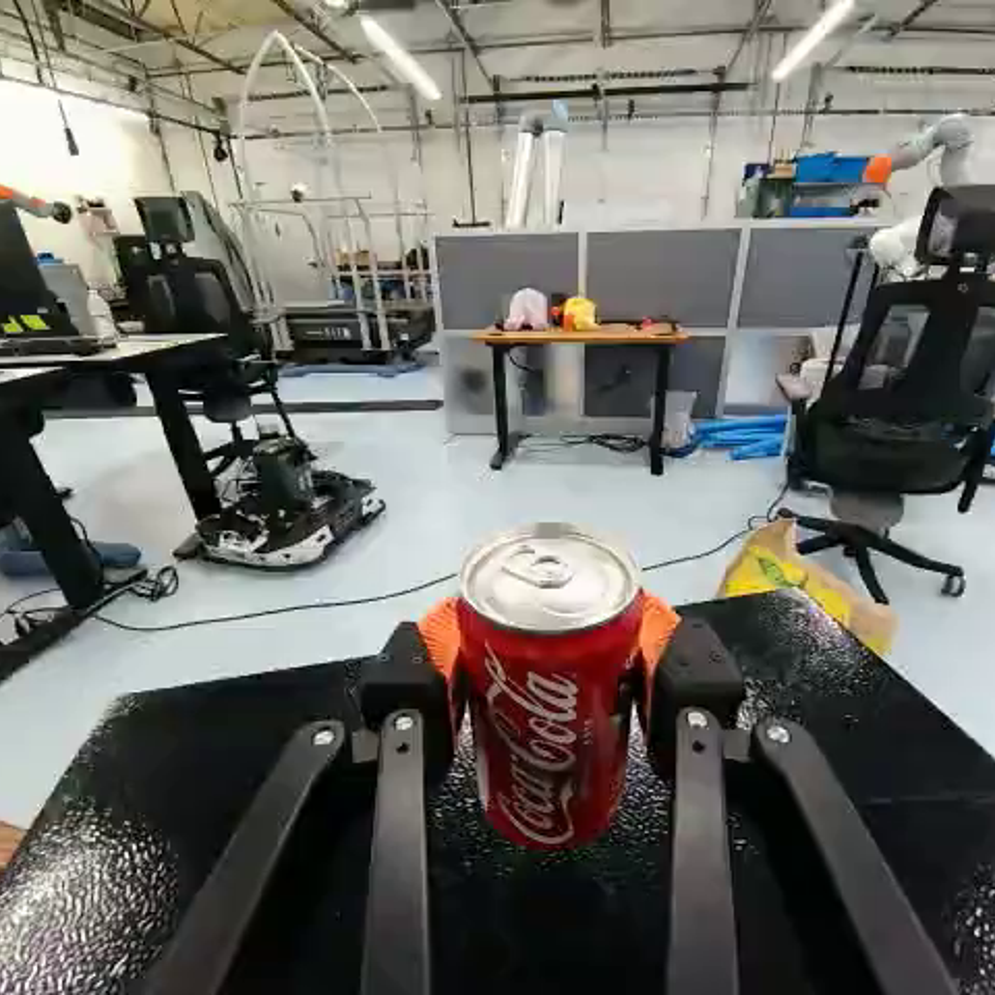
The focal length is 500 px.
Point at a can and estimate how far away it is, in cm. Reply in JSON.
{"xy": [552, 591], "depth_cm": 15.0}
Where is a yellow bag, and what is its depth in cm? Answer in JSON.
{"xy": [768, 564], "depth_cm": 144.5}
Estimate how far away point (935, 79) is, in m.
5.736
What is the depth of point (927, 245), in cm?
120.2
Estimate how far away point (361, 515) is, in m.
2.113
